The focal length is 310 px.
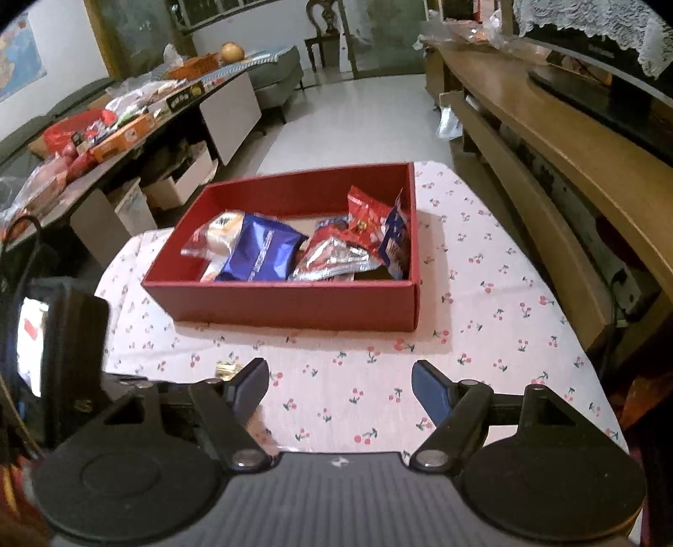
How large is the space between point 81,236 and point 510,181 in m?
0.76

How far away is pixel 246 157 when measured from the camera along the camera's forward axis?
1.35m

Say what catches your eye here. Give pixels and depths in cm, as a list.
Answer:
- silver-backed pack (332, 261): 29.9 cm
- wooden bench (547, 139): 25.5 cm

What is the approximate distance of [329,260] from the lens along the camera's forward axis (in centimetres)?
30.0

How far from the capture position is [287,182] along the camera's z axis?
1.264 ft

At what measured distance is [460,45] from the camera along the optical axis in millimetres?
742

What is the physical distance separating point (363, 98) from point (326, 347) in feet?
6.14

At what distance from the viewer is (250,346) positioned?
30.7cm

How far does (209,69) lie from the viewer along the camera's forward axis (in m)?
1.37

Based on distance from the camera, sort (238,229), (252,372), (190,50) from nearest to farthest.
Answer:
1. (252,372)
2. (238,229)
3. (190,50)

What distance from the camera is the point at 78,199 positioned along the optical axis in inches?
17.43

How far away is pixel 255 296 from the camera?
10.74 inches

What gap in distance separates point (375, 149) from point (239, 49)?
119.6 cm

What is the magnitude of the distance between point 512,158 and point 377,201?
22.4 cm

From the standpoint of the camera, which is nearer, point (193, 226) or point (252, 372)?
point (252, 372)

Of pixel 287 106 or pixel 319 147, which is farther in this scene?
pixel 287 106

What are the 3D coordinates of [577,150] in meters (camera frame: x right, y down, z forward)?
(0.251, -0.150, 0.234)

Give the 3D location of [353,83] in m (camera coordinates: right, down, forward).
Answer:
(0.106, -1.589, 2.007)
